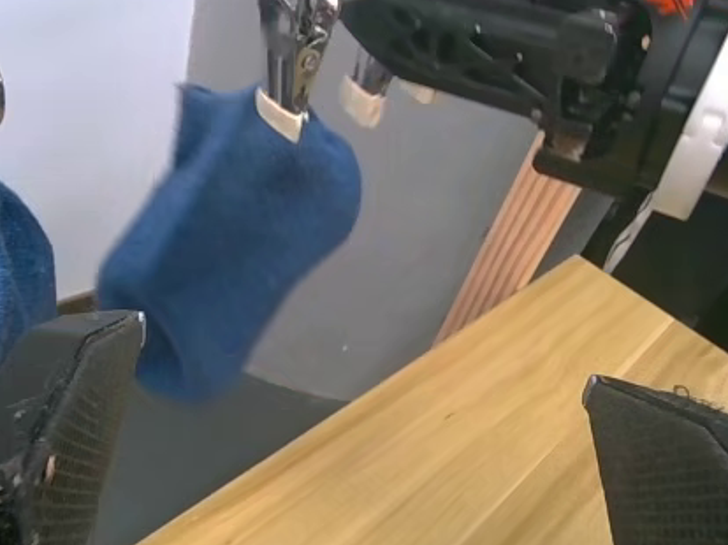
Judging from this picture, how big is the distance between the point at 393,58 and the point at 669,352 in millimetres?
391

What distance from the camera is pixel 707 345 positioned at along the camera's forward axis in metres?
0.513

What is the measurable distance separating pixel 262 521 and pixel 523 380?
0.205 meters

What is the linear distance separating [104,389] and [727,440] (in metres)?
0.074

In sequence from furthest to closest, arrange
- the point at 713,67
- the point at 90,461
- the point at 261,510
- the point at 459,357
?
1. the point at 459,357
2. the point at 261,510
3. the point at 713,67
4. the point at 90,461

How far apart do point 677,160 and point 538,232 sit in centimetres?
48.5

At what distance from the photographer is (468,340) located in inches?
18.32

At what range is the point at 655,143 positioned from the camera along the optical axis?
16.6cm

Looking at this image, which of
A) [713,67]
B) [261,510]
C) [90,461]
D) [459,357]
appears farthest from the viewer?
[459,357]

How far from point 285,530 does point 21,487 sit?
11.07 inches

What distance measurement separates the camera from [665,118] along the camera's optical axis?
162mm

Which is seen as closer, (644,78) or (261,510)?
(644,78)

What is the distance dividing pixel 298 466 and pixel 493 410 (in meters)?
0.133

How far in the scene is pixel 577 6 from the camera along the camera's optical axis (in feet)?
0.560

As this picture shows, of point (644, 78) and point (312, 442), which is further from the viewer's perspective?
point (312, 442)

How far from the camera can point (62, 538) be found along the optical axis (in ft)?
0.223

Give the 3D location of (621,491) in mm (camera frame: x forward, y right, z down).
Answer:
(96, 36, 31)

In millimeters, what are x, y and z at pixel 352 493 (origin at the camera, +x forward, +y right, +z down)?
(346, -7, 114)

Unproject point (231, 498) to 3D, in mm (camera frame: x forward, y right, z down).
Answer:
(319, -64, 109)

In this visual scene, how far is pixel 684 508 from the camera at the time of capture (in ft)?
0.266

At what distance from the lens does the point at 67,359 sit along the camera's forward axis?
2.91 inches

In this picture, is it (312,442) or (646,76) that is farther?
(312,442)

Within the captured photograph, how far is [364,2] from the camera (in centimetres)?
19.3
